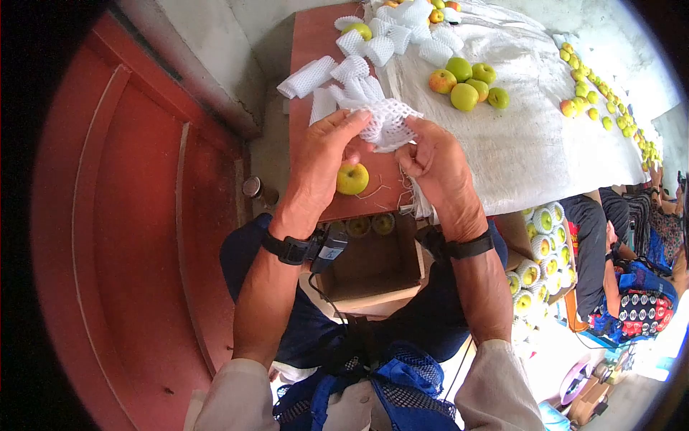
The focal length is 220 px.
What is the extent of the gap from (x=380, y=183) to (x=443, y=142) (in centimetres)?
19.1

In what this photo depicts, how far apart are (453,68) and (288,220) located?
0.489 meters

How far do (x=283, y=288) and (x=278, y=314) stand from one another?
0.136 ft

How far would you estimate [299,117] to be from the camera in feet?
1.447

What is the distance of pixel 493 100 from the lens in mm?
404

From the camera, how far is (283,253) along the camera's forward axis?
24.4 centimetres

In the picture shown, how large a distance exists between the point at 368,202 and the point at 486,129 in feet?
1.078

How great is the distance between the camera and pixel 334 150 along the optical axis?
220mm

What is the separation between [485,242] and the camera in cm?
26.4

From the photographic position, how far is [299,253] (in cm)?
25.1

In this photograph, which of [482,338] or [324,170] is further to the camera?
[482,338]

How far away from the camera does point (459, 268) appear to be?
29.7 cm

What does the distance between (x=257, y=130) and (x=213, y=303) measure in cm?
66.6

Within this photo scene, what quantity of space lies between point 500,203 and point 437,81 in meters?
0.297

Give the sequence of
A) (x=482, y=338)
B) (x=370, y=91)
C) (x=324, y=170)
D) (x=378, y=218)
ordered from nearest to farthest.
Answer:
(x=324, y=170)
(x=482, y=338)
(x=370, y=91)
(x=378, y=218)

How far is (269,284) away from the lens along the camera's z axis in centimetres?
25.0

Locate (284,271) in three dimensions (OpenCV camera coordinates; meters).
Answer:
(-0.100, 0.060, 0.255)

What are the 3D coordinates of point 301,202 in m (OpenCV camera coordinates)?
(-0.068, -0.022, 0.228)

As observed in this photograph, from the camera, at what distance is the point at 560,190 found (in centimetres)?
40.9

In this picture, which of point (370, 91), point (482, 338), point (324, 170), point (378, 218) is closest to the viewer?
point (324, 170)

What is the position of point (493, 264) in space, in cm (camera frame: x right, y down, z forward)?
(18.4, 5.9, 27.4)

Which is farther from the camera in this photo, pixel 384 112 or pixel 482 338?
pixel 482 338
